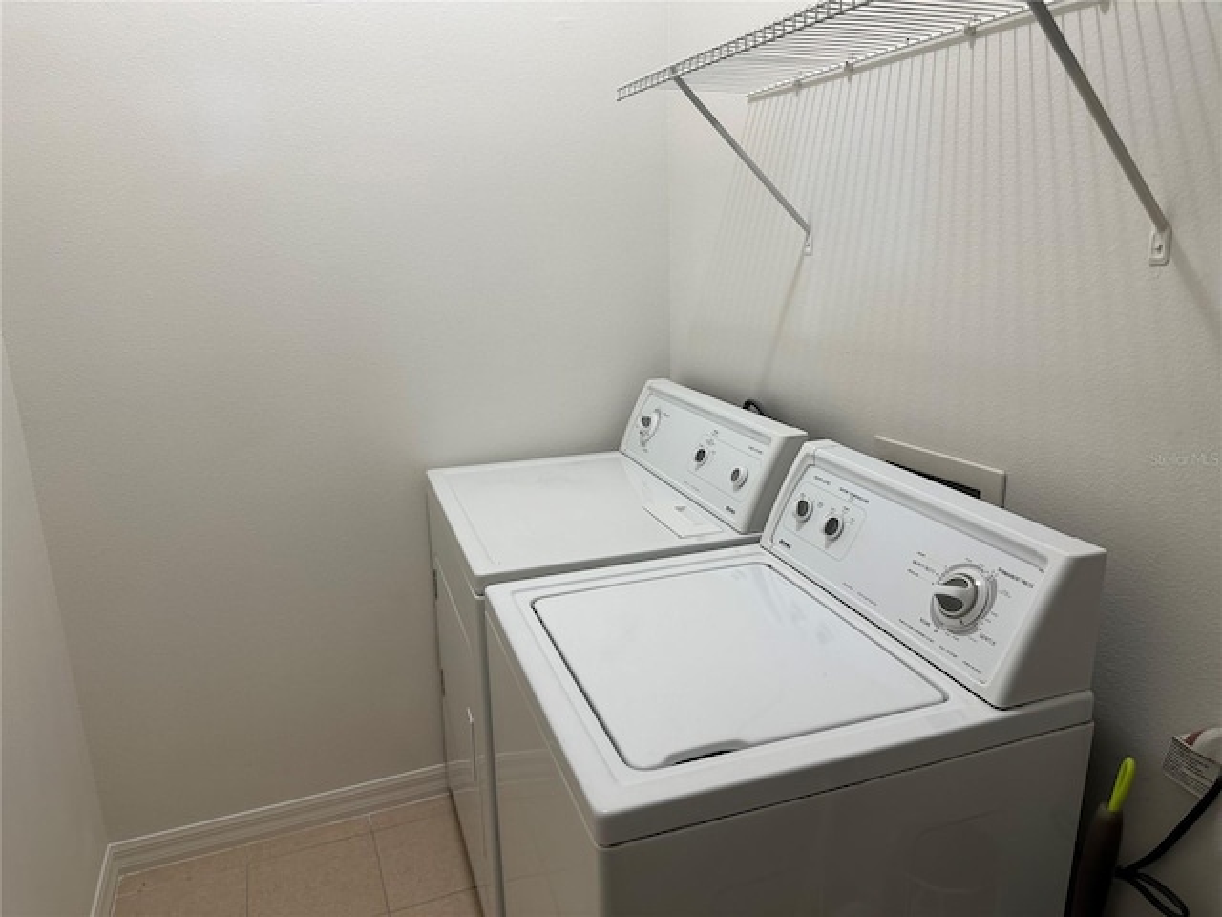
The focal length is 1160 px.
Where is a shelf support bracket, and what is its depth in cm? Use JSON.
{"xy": [747, 161], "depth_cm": 176.5}
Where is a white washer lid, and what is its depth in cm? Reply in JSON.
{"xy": [722, 663], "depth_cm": 136.3}
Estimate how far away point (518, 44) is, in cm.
206.4
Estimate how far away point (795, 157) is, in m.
1.807
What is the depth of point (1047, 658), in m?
1.256
